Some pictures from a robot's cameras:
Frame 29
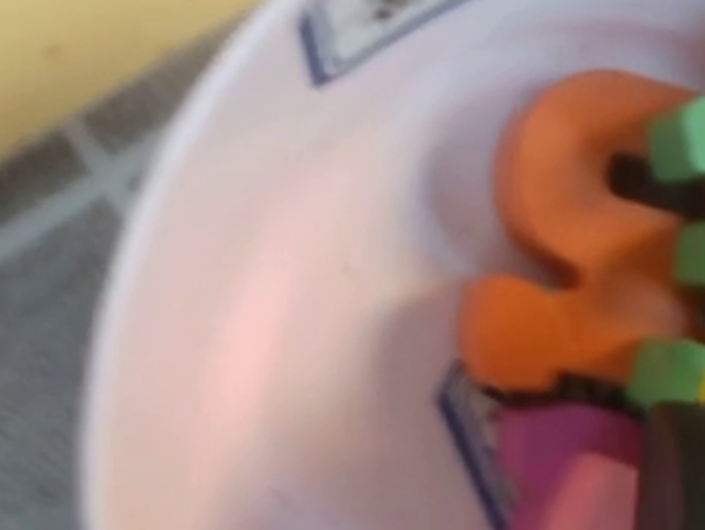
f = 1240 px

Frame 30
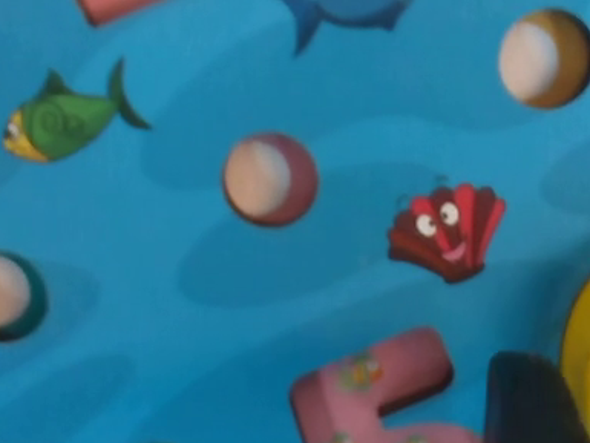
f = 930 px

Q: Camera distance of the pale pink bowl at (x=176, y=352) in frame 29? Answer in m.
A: approx. 0.121m
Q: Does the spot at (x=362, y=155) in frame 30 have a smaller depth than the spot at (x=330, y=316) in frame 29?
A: yes
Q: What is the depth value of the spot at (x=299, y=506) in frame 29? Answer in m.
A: approx. 0.142m
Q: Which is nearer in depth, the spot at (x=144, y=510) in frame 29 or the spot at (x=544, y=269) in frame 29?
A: the spot at (x=144, y=510) in frame 29
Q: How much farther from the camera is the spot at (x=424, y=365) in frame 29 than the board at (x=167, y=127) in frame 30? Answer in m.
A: 0.023m
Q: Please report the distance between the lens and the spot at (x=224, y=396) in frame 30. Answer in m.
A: approx. 0.128m
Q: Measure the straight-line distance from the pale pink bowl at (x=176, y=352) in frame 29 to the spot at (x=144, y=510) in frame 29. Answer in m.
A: approx. 0.016m
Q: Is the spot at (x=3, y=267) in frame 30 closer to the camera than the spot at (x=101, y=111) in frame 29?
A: yes
